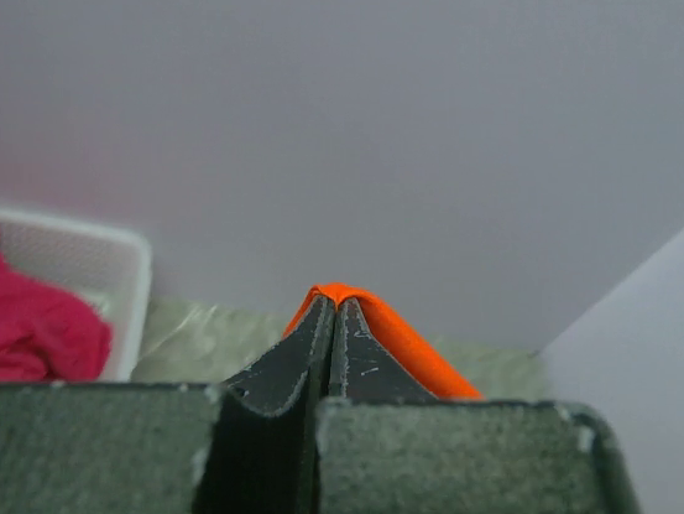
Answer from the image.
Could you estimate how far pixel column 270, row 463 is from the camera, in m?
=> The depth is 0.052 m.
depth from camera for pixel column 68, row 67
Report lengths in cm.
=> Pixel column 68, row 67 sits about 48.9 cm away.
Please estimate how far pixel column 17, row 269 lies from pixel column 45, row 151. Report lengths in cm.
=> About 18.7 cm apart.
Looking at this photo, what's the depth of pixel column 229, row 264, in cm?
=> It's about 71.7 cm away.
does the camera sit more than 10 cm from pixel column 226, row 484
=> No.
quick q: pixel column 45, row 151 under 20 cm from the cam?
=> No.
